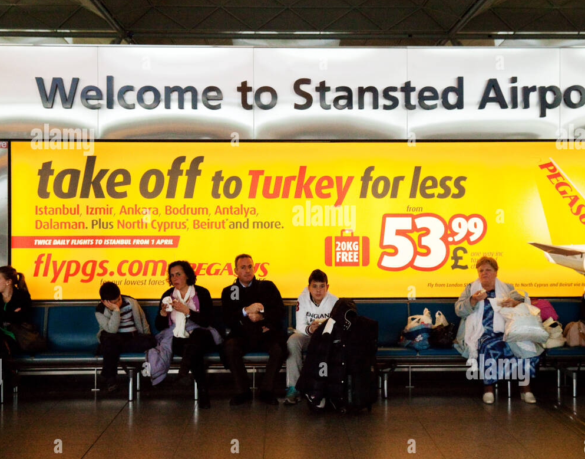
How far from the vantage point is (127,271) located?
7565mm

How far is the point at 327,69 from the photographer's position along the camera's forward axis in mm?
7555

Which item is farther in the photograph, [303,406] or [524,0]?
[524,0]

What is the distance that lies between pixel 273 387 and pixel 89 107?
3707 mm

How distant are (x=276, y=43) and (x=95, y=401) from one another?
9.83 m

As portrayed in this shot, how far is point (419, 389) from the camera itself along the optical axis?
23.6 ft

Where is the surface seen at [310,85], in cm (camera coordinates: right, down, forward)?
(20, -162, 755)

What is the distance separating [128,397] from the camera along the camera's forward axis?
6.84 metres

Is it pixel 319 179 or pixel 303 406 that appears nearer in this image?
pixel 303 406

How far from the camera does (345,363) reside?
6.09 m

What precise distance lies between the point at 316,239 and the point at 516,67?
3001 mm

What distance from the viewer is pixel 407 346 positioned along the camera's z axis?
6878 mm

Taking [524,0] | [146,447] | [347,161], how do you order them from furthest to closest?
[524,0] > [347,161] > [146,447]

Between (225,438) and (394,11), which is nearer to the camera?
(225,438)

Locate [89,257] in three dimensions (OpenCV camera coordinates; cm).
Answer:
(-226, 31, 755)

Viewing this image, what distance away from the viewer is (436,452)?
4.86 metres

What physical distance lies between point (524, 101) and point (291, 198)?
9.38 feet

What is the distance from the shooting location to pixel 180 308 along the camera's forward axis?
6689mm

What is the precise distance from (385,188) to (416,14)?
224 inches

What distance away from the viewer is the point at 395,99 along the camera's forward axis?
24.6ft

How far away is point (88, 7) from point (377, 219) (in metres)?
6.19

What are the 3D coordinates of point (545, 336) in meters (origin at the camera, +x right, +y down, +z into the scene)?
(2.47, 1.05, 6.39)

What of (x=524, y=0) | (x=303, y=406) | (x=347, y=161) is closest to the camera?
(x=303, y=406)
